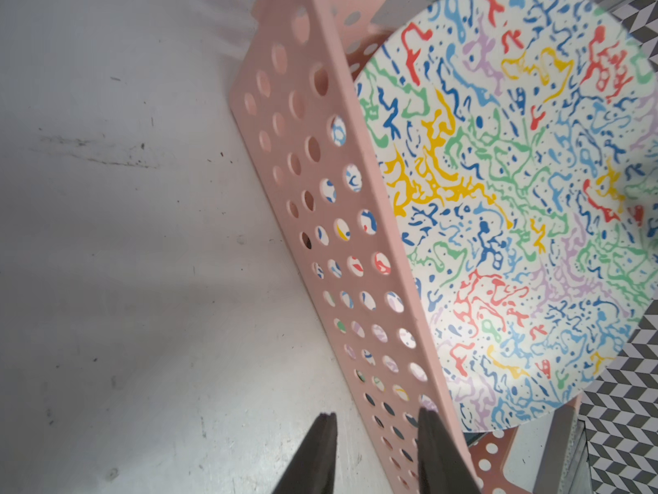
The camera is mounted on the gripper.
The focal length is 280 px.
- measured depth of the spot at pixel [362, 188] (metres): 0.092
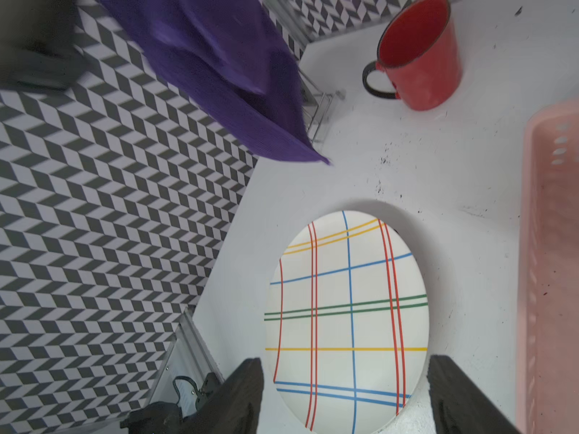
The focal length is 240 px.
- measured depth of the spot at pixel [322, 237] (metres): 0.379
